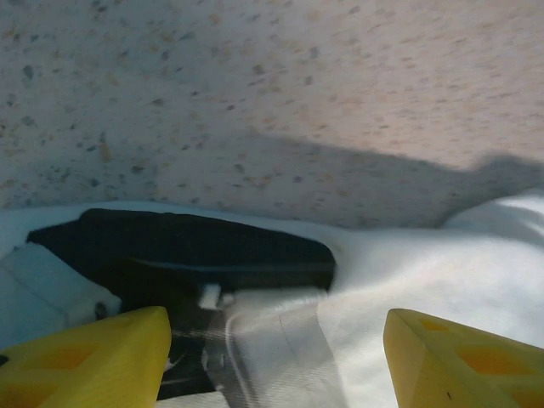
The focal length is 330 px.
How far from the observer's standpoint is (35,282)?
87 millimetres

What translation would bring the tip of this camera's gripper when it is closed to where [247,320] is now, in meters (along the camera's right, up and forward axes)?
(-0.009, -0.005, 0.017)

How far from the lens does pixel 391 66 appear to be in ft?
0.499

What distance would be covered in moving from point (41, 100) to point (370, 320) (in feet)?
0.451

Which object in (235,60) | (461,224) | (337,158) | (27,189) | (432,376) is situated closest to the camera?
(432,376)

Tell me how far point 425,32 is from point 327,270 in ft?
0.417

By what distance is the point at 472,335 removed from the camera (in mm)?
73

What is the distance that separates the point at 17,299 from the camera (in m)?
0.086

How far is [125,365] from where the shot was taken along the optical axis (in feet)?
0.228

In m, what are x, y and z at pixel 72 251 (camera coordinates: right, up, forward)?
(-0.055, -0.013, 0.091)

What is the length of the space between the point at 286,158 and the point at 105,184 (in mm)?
66

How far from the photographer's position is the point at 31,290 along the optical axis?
0.284ft

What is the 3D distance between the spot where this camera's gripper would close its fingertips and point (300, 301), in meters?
0.027

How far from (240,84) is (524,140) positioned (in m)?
0.187

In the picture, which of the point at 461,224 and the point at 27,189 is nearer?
the point at 27,189

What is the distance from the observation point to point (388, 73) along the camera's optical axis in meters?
0.152

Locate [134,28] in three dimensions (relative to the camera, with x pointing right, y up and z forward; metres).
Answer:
(-0.044, 0.056, 0.105)

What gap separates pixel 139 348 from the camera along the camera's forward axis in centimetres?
7.6

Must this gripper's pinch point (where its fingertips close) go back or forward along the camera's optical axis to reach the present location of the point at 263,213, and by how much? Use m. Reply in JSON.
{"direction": "forward", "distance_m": 0.037}

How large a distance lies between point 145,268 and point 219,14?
90 millimetres

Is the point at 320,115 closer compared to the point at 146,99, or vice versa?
the point at 146,99

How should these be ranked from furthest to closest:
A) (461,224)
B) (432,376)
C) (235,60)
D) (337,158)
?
(461,224)
(337,158)
(235,60)
(432,376)

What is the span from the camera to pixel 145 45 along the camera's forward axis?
0.107m

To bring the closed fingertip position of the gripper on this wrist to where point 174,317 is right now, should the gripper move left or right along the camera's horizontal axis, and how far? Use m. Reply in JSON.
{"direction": "left", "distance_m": 0.031}

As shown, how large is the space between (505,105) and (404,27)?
88 millimetres

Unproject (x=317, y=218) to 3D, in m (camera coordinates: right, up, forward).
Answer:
(0.019, -0.006, 0.141)

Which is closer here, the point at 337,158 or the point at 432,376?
the point at 432,376
